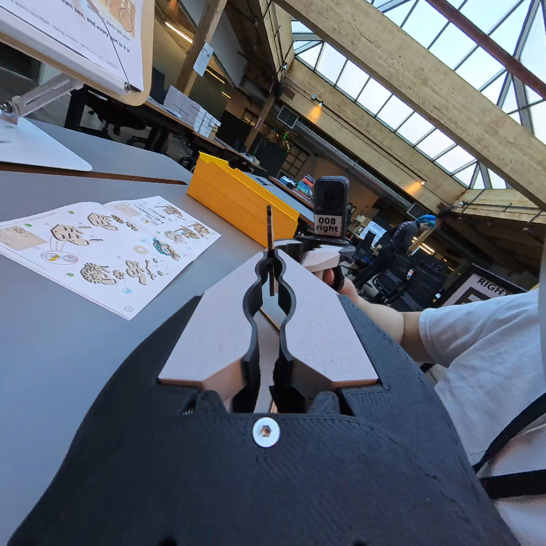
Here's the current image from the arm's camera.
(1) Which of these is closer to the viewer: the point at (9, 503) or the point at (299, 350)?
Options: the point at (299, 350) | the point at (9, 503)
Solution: the point at (299, 350)
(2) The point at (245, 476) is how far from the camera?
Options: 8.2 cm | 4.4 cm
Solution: 4.4 cm
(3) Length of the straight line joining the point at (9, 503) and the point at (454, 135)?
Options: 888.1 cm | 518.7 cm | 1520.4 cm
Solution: 518.7 cm
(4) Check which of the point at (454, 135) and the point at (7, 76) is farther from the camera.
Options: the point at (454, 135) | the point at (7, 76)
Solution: the point at (454, 135)
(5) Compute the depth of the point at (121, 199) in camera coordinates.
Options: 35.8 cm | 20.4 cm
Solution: 35.8 cm
